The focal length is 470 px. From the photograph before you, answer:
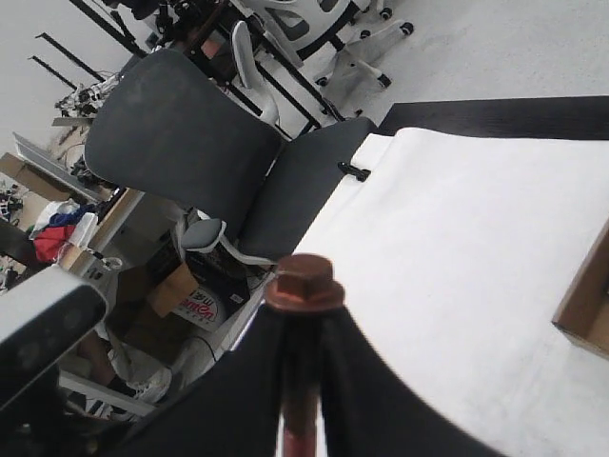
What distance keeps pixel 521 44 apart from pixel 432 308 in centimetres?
164.0

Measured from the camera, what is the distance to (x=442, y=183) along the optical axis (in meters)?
0.597

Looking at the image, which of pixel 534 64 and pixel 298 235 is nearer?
pixel 298 235

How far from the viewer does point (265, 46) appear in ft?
6.306

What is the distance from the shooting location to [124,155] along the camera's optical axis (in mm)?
1360

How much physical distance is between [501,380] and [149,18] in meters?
2.265

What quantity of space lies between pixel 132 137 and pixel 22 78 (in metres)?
2.561

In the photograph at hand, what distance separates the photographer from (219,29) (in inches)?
80.26

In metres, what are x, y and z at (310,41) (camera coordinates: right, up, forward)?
(0.021, 0.772, 2.170)

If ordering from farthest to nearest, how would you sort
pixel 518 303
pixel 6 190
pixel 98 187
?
pixel 6 190 > pixel 98 187 > pixel 518 303

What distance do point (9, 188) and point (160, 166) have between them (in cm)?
250.3

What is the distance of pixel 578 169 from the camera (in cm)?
47.7

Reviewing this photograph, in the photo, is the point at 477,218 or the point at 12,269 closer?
the point at 477,218

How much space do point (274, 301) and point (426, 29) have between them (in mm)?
2507

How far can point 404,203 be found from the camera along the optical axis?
0.624m

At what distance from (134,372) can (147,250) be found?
0.555 m

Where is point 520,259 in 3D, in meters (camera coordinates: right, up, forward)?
(0.212, -0.051, 0.465)

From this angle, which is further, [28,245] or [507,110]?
[28,245]

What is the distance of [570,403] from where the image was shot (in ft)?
1.200

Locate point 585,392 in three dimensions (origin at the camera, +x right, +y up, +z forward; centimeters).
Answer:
(21.6, -14.3, 36.3)

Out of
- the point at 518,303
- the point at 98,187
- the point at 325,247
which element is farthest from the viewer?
the point at 98,187

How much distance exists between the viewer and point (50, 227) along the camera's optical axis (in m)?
1.701

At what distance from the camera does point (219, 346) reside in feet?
6.505
